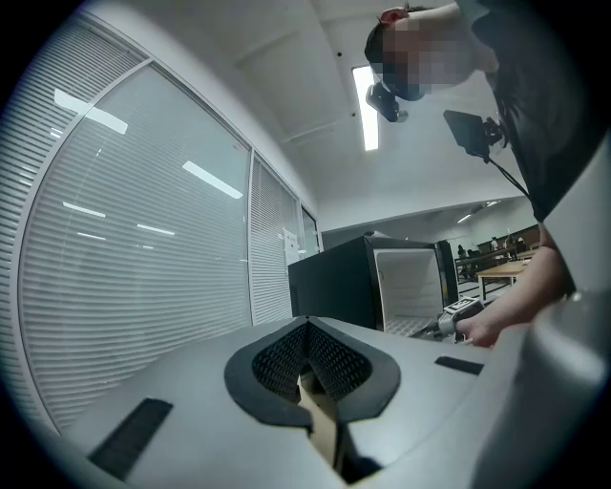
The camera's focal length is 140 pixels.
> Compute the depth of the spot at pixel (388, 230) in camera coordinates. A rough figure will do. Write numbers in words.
three hundred twenty-two centimetres
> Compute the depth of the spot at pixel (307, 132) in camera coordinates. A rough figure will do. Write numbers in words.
two hundred six centimetres
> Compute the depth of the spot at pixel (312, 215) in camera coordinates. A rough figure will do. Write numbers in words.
two hundred seventy-five centimetres
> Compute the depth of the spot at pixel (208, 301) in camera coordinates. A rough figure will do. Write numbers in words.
sixty-two centimetres
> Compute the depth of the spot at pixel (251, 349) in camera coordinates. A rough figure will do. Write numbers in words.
six centimetres
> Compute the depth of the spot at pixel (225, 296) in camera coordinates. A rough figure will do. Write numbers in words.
seventy-three centimetres
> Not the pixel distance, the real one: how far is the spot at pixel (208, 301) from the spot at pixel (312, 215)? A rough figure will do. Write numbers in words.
two hundred thirty-nine centimetres
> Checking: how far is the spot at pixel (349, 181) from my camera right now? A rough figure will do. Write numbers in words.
two hundred ninety-eight centimetres
